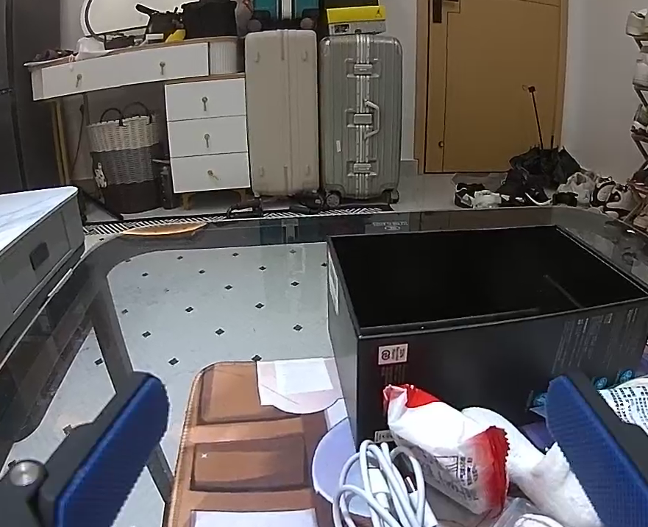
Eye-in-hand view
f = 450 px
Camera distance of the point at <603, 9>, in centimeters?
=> 175.4 centimeters
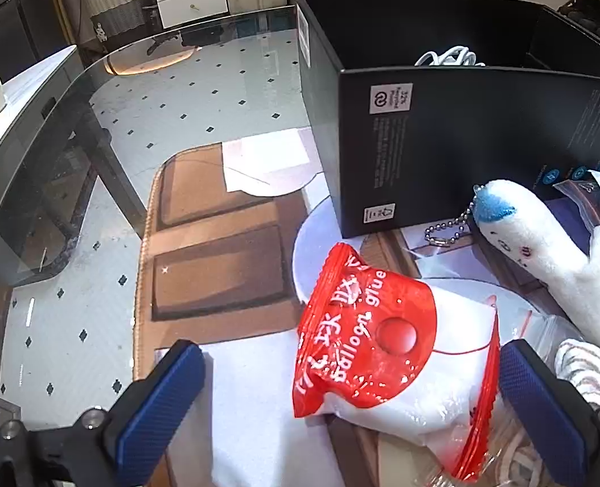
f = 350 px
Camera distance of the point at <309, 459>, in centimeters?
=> 9.5 centimeters
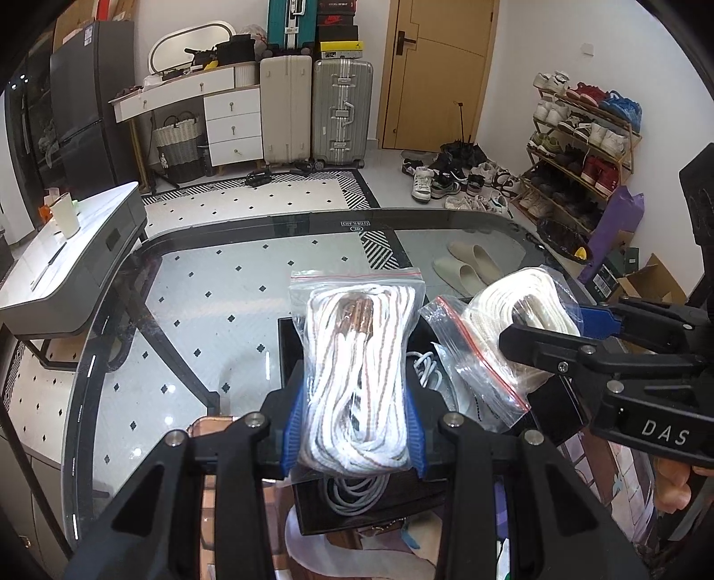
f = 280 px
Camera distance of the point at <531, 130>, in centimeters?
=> 139.0 centimeters
